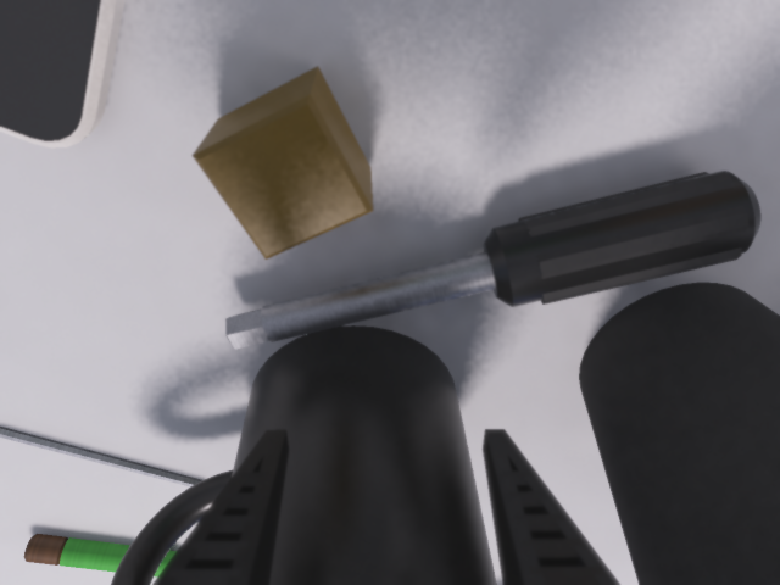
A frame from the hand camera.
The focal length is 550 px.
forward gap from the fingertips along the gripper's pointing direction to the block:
30 mm
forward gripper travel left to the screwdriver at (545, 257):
38 mm
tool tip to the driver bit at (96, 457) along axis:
51 mm
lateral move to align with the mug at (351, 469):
7 mm to the left
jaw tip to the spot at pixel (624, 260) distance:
67 mm
